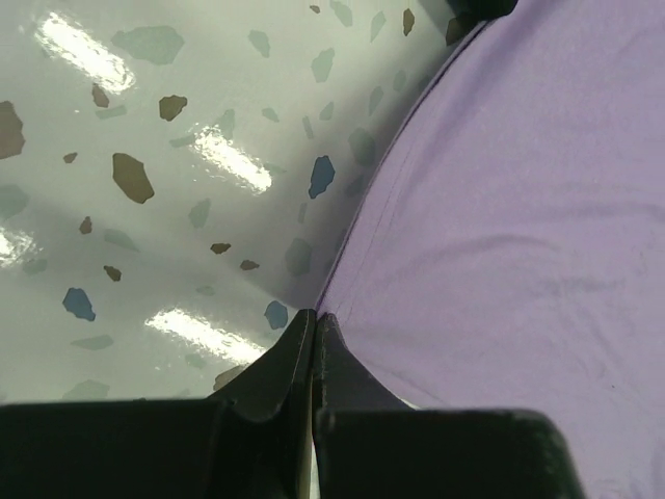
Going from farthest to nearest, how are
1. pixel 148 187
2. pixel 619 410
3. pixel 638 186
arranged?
1. pixel 619 410
2. pixel 638 186
3. pixel 148 187

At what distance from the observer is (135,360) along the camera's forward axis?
7.04 inches

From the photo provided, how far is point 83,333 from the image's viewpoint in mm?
167

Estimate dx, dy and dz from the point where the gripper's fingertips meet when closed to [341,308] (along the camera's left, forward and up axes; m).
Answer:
(-0.009, 0.071, -0.005)

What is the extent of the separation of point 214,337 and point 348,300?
72 millimetres

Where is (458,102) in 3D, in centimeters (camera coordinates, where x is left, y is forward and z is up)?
(-6.3, 21.4, 8.0)

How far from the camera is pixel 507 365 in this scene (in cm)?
27.7

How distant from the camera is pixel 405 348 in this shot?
24.5cm

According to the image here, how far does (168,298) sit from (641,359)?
0.34 meters

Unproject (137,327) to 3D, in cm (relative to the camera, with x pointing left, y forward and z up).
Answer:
(8.8, 17.6, -3.3)

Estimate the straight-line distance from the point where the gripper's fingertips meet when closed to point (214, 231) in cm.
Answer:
6.9

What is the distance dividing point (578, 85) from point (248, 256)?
22.5 centimetres

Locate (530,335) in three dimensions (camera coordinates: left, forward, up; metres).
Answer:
(-0.131, 0.277, -0.057)

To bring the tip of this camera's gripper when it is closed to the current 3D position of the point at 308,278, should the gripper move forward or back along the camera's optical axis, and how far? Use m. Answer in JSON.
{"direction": "forward", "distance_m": 0.063}

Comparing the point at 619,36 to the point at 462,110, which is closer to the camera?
the point at 462,110

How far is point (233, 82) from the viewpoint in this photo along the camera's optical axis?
173 millimetres

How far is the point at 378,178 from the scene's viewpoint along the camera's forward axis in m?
0.20

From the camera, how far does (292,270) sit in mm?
206

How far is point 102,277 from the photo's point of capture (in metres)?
0.17

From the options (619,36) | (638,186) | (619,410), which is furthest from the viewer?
(619,410)

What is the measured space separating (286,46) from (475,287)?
17.4 centimetres

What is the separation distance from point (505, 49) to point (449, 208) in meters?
0.09

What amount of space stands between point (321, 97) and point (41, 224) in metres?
0.13

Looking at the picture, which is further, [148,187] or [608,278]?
[608,278]

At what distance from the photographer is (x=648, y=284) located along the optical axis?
297mm

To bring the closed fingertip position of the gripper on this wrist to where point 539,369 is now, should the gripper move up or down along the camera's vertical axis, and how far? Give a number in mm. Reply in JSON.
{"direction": "down", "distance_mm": 59}
